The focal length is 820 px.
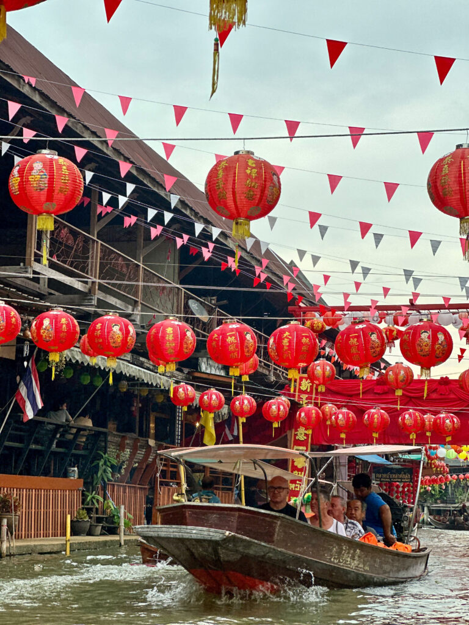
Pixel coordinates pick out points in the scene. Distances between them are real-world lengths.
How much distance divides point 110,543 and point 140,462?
360 centimetres

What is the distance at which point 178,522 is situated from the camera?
10.2 metres

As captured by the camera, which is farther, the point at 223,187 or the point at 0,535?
the point at 0,535

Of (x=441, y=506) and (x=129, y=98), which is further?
(x=441, y=506)

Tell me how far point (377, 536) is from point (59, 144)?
8.67 metres

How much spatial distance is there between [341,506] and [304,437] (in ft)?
39.0

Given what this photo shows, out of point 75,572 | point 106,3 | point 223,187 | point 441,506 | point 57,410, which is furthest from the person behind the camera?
point 441,506

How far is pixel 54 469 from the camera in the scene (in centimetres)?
1777

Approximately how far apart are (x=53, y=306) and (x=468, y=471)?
2136 inches

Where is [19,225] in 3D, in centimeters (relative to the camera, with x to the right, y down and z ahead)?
(-410, -166, 1559)

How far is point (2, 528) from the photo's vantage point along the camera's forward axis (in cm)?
1371

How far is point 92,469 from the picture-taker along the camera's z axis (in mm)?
18984

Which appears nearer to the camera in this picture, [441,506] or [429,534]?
[429,534]

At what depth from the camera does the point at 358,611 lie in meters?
9.81

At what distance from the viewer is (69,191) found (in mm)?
8961

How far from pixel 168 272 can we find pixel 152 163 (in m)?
2.59

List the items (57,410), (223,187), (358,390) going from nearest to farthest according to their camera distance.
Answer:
(223,187) < (57,410) < (358,390)

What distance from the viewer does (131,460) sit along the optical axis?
20.4 metres

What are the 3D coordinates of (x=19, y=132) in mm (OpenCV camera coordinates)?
(-3597, -3014, 13727)

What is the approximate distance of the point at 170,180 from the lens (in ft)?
37.4

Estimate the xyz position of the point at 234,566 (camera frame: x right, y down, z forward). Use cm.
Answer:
(0, 312, 1005)

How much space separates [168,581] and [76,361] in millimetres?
4637

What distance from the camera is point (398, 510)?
1748cm
